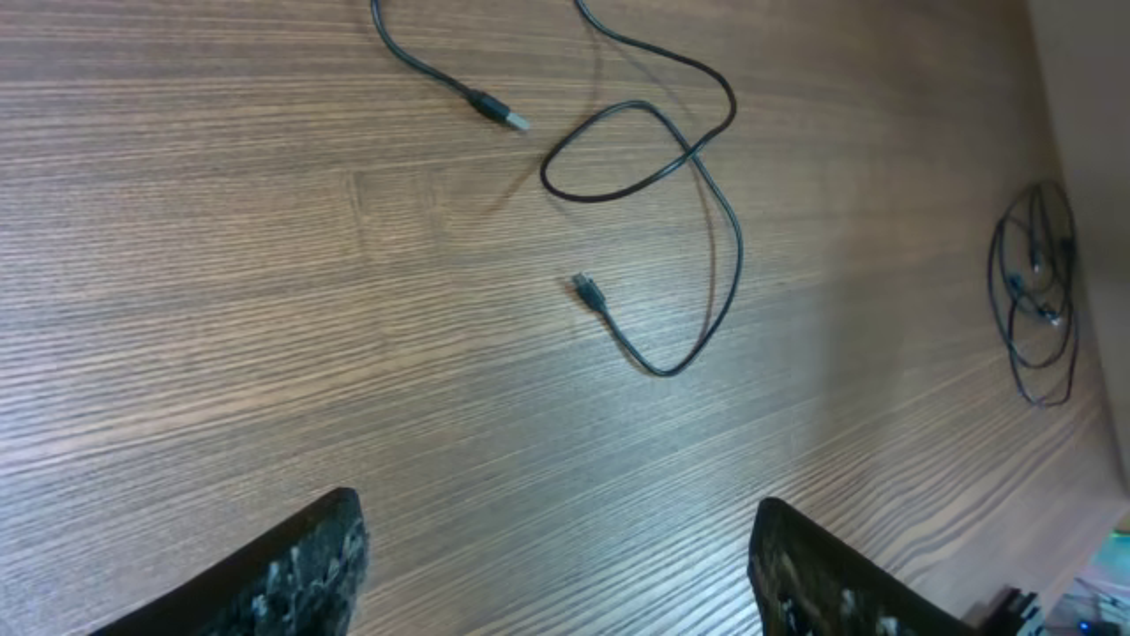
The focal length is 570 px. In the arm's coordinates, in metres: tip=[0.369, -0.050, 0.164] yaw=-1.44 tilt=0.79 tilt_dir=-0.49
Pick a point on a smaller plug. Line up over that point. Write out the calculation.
Smaller plug: pixel (590, 294)
Where the gripper would land: (353, 452)
Error right in the picture: about 0.122 m
Error up in the picture: about 0.083 m
Picture right, in the arm's axes = (cos(yaw), sin(yaw)) = (cos(-1.44), sin(-1.44)) = (0.130, -0.991)
Picture up, in the arm's axes = (-sin(yaw), cos(yaw)) = (0.991, 0.130)
Move = error right * picture right + error up * picture up = 0.122 * (0.130, -0.991) + 0.083 * (0.991, 0.130) = (0.098, -0.110) m
Goal = tip + move = (0.369, -0.050) + (0.098, -0.110) = (0.467, -0.160) m
Length of the move = sqrt(0.098^2 + (-0.110)^2) = 0.147 m
Lined up already (within 0.02 m)? 0.147 >= 0.02, so no
